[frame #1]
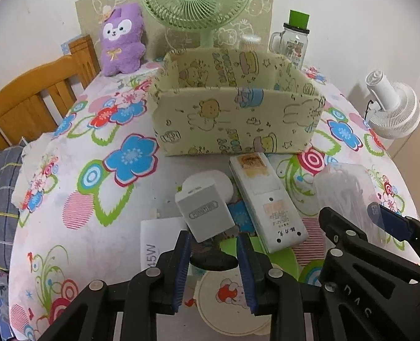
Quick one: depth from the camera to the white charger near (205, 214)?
161 mm

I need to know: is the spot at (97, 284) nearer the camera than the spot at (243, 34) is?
yes

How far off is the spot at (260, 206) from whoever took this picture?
179 mm

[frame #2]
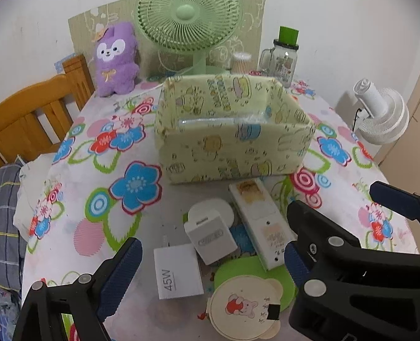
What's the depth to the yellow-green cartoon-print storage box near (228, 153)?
223 mm

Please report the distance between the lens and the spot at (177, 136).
193 mm

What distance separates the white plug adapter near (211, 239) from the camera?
178 mm

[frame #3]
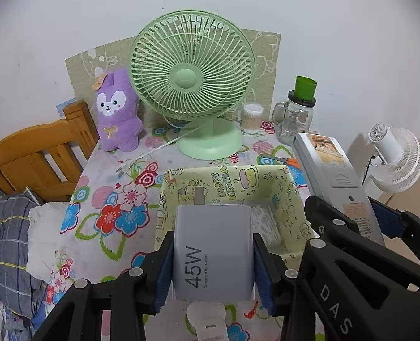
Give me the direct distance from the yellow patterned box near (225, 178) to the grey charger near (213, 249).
207 mm

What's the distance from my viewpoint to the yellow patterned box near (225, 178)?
299 mm

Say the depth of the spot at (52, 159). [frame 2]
402 mm

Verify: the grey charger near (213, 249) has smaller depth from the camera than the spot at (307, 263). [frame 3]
no

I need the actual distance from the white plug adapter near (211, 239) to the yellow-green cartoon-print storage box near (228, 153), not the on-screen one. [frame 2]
101 mm

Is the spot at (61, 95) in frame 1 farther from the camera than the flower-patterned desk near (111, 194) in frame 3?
yes

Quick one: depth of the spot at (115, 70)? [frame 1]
436 mm

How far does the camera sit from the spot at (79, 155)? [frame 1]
259 mm

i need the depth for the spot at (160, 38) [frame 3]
227 mm

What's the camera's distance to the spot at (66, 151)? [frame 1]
267 mm

